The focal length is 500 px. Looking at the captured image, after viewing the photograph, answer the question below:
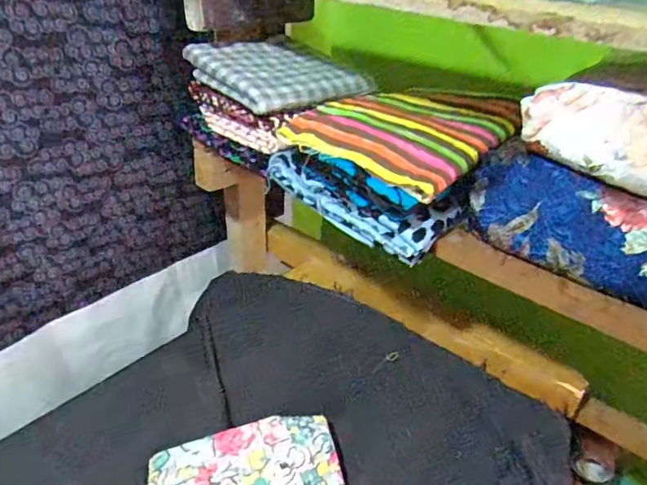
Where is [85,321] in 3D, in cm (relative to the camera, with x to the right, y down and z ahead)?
(-36.5, 12.0, 77.4)

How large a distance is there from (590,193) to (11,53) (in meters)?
0.612

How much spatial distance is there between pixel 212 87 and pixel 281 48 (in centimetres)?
13.2

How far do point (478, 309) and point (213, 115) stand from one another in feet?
1.428

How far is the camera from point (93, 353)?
0.783 meters

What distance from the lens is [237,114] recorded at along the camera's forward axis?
1.961 feet

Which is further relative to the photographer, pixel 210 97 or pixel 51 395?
pixel 51 395

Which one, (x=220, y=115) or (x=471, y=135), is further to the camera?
(x=220, y=115)

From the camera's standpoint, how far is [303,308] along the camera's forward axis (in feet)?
2.408

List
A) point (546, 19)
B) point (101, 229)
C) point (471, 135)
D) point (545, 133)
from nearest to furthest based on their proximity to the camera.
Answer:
point (546, 19) → point (545, 133) → point (471, 135) → point (101, 229)

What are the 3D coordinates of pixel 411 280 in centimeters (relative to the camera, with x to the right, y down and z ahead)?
(13.1, 5.7, 74.3)

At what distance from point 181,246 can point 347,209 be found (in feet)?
1.411

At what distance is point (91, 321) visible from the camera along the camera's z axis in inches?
30.70

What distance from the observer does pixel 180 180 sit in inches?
30.75

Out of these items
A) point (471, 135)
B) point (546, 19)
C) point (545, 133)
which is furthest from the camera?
point (471, 135)

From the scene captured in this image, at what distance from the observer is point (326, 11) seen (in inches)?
36.18

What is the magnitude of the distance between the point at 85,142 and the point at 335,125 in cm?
34.3

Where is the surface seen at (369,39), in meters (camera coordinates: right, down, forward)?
(0.085, -0.369, 0.906)

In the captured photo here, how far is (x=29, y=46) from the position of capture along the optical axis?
57.2 centimetres

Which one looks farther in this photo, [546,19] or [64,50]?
[64,50]

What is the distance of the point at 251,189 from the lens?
802 millimetres

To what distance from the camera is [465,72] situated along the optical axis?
0.811 metres

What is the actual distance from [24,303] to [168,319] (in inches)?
9.69
